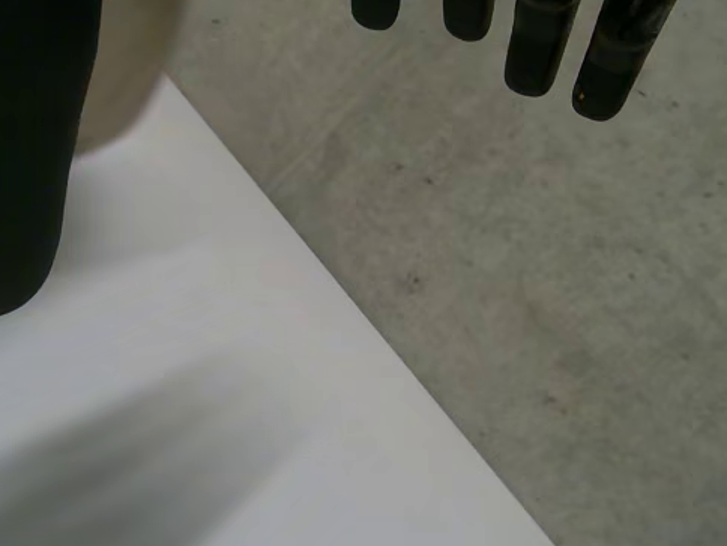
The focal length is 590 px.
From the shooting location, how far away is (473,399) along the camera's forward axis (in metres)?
0.71

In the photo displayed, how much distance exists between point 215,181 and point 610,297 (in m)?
0.46

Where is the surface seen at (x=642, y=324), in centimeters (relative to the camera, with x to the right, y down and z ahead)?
(29.5, 5.4, 63.4)

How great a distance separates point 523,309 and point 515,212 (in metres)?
0.11

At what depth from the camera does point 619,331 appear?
64.3 cm

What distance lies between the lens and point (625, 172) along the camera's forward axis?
2.025 feet

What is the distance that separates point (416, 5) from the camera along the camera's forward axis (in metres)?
0.66

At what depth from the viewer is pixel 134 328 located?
46.3 centimetres

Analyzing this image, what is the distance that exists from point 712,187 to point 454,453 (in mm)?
389

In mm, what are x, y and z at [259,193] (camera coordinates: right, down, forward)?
(-131, -100, 739)

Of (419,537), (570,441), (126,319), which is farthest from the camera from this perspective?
(570,441)

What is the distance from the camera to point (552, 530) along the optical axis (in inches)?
27.54

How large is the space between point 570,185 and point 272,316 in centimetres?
34.4

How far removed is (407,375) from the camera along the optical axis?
71.5cm

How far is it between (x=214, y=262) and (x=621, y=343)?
1.435 ft

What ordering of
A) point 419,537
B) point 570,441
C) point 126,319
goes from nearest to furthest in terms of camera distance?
1. point 126,319
2. point 419,537
3. point 570,441

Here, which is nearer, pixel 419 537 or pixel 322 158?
pixel 419 537

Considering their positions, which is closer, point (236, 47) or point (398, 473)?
point (398, 473)

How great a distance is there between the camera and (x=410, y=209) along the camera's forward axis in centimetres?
70.1

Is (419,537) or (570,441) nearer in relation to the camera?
(419,537)

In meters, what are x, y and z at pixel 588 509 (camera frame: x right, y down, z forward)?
(0.254, 0.267, 0.683)

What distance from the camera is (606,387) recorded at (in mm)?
656

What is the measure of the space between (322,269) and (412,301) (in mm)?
116
